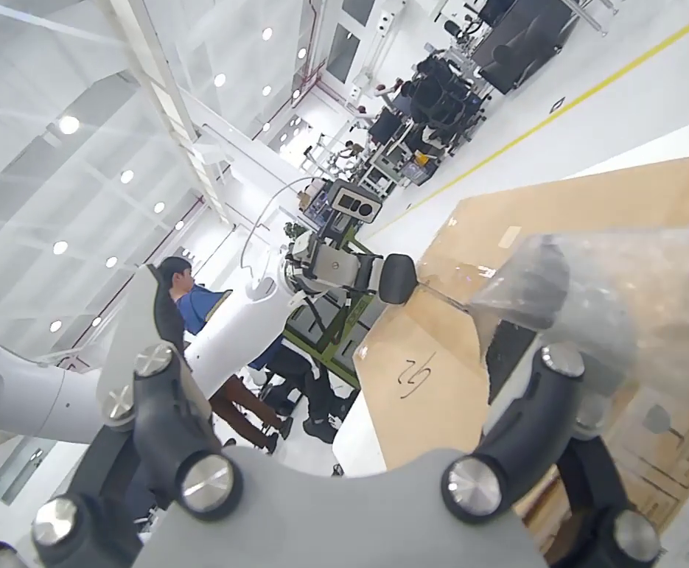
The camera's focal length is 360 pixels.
Measured from the camera, the surface at 161,403 is 7.5 centimeters away.
From the lens, the surface at 320,549 is about 5.7 centimeters away.
The range from the camera to the surface at 273,291 is 51.6 centimeters.
In the comparison between the surface at 600,526 and the surface at 27,370, the closer to the camera is the surface at 600,526.
The distance from the camera to the surface at 273,131 comes out to 599.4 centimeters.
The distance from the camera to the surface at 564,112 comes out to 222.2 centimeters.
The estimated distance from the surface at 27,370 to the surface at 273,131 is 627.7 centimeters.
